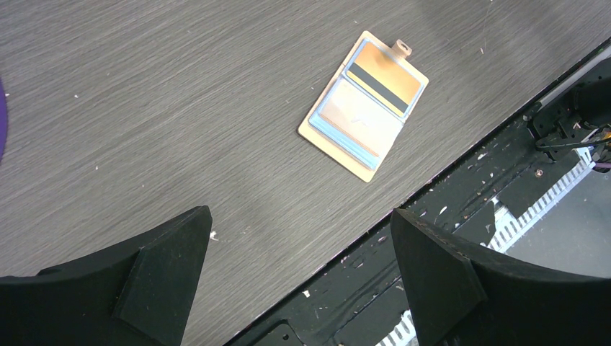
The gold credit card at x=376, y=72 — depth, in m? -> 0.371
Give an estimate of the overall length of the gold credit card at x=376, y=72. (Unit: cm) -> 8.8
